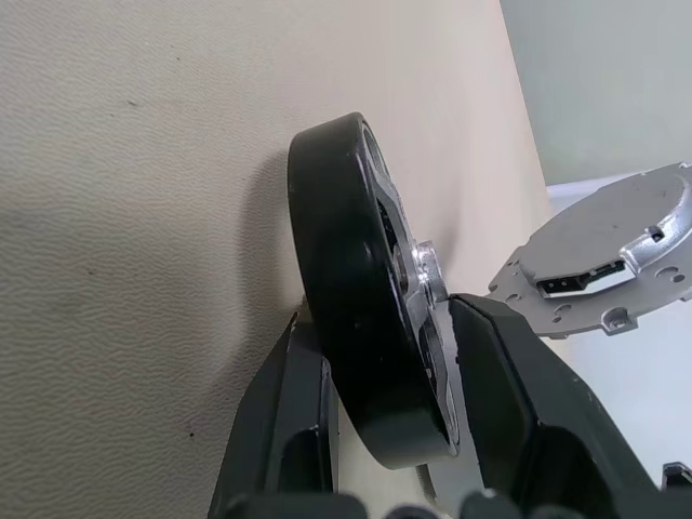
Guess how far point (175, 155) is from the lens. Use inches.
~3.4 inches
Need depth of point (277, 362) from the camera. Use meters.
~0.074 meters
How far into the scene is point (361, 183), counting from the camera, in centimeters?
~7.9 centimeters
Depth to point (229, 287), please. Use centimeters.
~9.3 centimeters
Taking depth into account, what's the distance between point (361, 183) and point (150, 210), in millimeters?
~40 millimeters
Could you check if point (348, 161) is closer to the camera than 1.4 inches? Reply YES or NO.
NO
